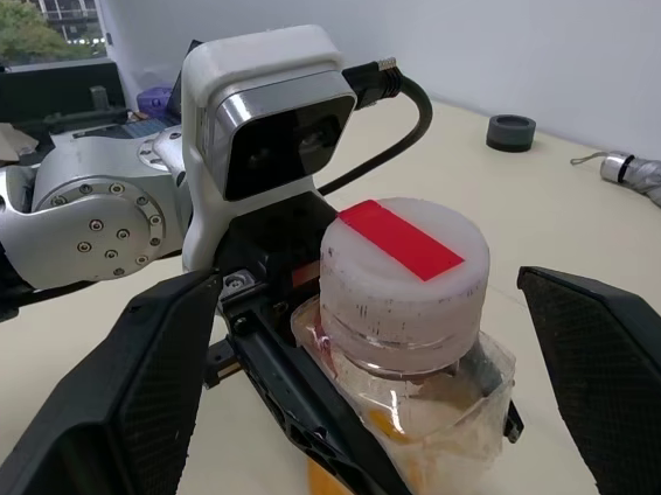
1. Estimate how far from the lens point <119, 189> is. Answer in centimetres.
Around 20.5 cm.
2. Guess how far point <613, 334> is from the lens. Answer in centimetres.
It's 7.2 cm away.
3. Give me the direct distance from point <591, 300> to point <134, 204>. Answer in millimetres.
Around 189 mm, point to point.
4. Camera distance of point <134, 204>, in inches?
I'd estimate 8.2 in.
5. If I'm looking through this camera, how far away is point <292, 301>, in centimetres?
About 16.2 cm from the camera.
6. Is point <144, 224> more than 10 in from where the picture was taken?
no
